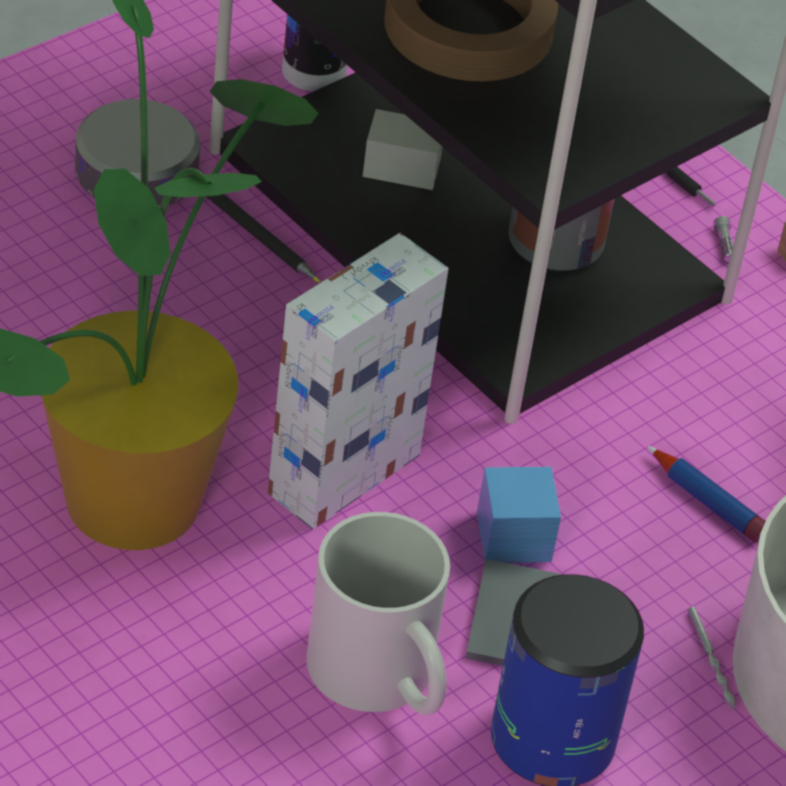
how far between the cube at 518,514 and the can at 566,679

0.18 m

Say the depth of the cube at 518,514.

1.74 m

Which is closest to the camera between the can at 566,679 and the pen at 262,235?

The can

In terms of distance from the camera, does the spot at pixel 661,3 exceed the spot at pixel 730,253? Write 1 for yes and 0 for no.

1

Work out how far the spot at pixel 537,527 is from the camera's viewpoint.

1.75 m

